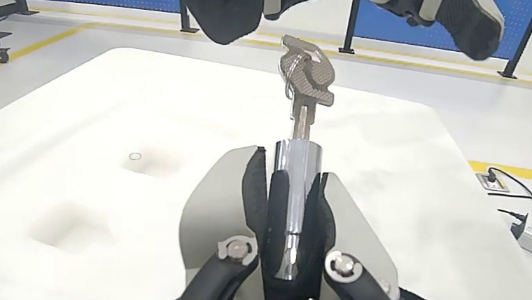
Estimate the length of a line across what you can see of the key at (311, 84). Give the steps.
Physical size ≈ 2.0 cm
Opposite edges: (285, 89), (333, 80)
Size in the image = √((333 - 285)² + (89 - 80)²) = 49 px
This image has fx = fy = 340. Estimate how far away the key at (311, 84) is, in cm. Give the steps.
Depth = focal length × physical size / size in the image = 340 × 2.0 / 49 = 13.9 cm
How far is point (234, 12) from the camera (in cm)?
16.7
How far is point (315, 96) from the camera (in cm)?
13.6
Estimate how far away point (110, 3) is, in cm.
292.1
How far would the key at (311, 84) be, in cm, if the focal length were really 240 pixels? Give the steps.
Depth = focal length × physical size / size in the image = 240 × 2.0 / 49 = 9.8 cm
